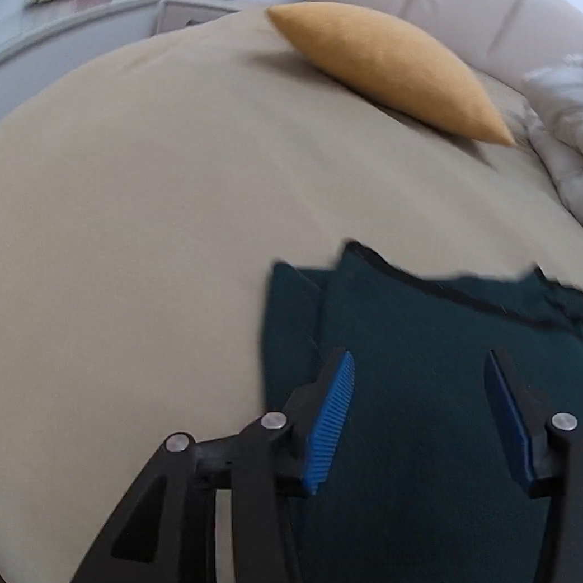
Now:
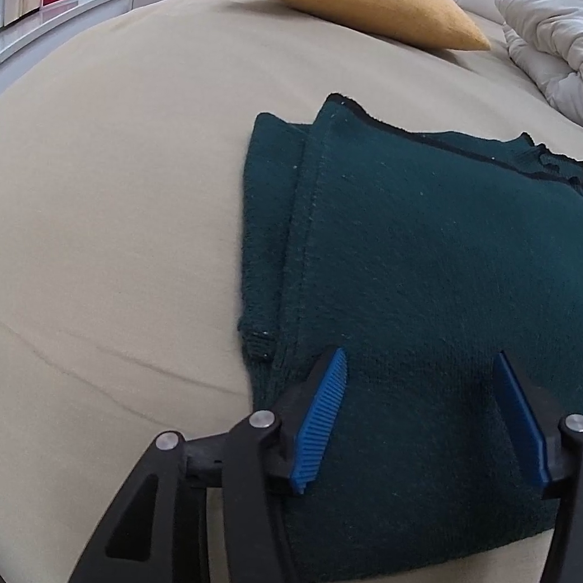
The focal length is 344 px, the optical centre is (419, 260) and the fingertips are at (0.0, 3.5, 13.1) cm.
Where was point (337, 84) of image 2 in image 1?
[355, 198]
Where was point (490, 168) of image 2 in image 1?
[499, 322]
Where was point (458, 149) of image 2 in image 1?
[470, 299]
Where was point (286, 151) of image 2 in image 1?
[304, 321]
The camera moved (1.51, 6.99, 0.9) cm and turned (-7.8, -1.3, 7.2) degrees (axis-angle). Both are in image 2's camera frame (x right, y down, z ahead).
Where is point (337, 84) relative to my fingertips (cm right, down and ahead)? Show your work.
Match in image 1: (355, 198)
Lens distortion: too large to triangulate
Estimated depth ≈ 26.6 cm
Right of the camera ≈ -7.2 cm
Down from the camera ≈ -15.4 cm
Offset = (right, down, depth) - fingertips = (-7.2, -15.4, 26.6) - (0.0, 3.5, 13.1) = (-7.2, -18.9, 13.5) cm
Is that point where the fingertips would close? no
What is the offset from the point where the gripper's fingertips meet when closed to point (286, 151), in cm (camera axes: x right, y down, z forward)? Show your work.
Match in image 1: (304, 321)
Lens distortion: too large to triangulate
Estimated depth ≈ 17.5 cm
Right of the camera ≈ -7.4 cm
Down from the camera ≈ -6.1 cm
Offset = (right, down, depth) - fingertips = (-7.4, -6.1, 17.5) - (0.0, 3.5, 13.1) = (-7.4, -9.6, 4.4) cm
Is that point where the fingertips would close? no
